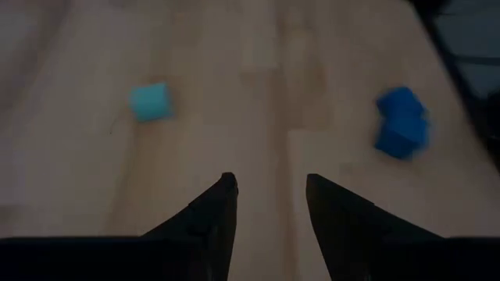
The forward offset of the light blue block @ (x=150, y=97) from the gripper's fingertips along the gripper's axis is 13 cm.
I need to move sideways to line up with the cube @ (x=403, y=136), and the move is 11 cm to the right.
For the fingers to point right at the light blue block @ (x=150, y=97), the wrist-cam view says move up.
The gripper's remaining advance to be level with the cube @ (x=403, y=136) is 10 cm.
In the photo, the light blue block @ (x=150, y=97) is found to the left of the gripper.
